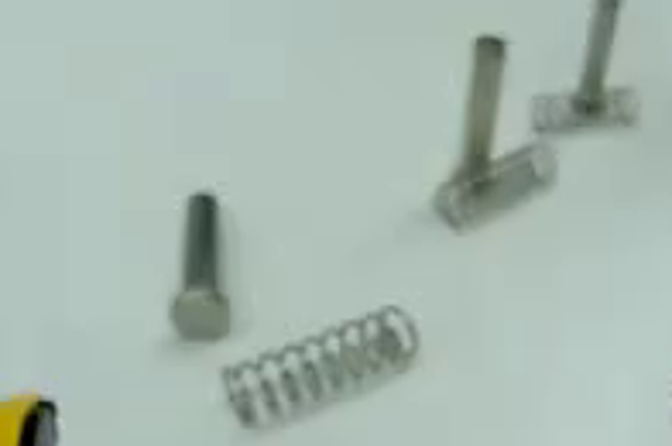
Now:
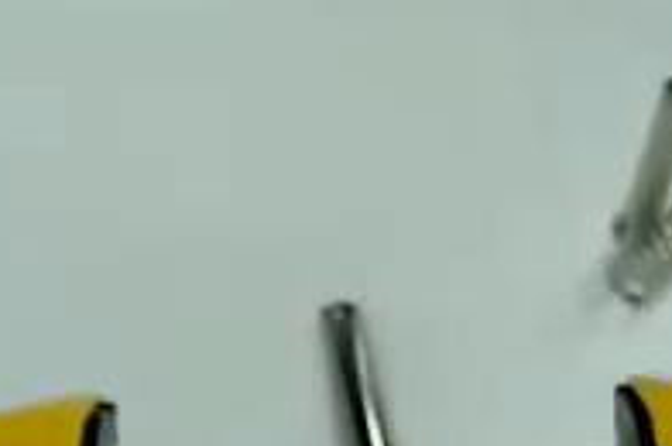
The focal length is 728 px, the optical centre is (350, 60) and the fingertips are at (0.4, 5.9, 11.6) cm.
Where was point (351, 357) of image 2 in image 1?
[203, 225]
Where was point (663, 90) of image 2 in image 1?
[475, 46]
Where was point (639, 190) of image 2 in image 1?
[465, 134]
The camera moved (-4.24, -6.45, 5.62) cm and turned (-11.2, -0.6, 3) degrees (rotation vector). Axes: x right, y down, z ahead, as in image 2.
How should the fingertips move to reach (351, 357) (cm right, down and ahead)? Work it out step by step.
In image 1: (203, 225)
Lens distortion: large, but it has little effect on this depth
Without the rotation = (203, 225) rotated by (11.2, 0.6, -3) degrees = (219, 87)
Parallax in y = 87 - 357 = -270 px
Pixels from centre = 87 - 60 = 27 px
Depth = (focal length × move down - pixels from centre × move ahead) / parallax = (728 × (-6.45) - 27 × 5.62) / (-270) = (-4695.6 - 151.74) / (-270) = -4847.34 / (-270) = 18.0 cm
Right of the camera ≈ 0.0 cm
Down from the camera ≈ 7.8 cm
Offset = (right, down, depth) - fingertips = (0.0, 7.8, 18.0) - (0.4, 5.9, 11.6) = (-0.4, 1.9, 6.4) cm
Would the fingertips close on that exact spot? no
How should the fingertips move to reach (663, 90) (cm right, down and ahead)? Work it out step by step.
In image 1: (475, 46)
Lens distortion: large, but it has little effect on this depth
Without the rotation = (475, 46) rotated by (11.2, 0.6, -3) degrees = (481, -106)
Parallax in y = -106 - 90 = -196 px
Pixels from centre = -106 - 60 = -166 px
Depth = (focal length × move down - pixels from centre × move ahead) / parallax = (728 × (-6.45) - (-166) × 5.62) / (-196) = (-4695.6 - (-932.92)) / (-196) = -3762.68 / (-196) = 19.2 cm
Right of the camera ≈ 8.8 cm
Down from the camera ≈ 0.9 cm
Offset = (right, down, depth) - fingertips = (8.8, 0.9, 19.2) - (0.4, 5.9, 11.6) = (8.4, -5.0, 7.6) cm
Would the fingertips close on that exact spot? no
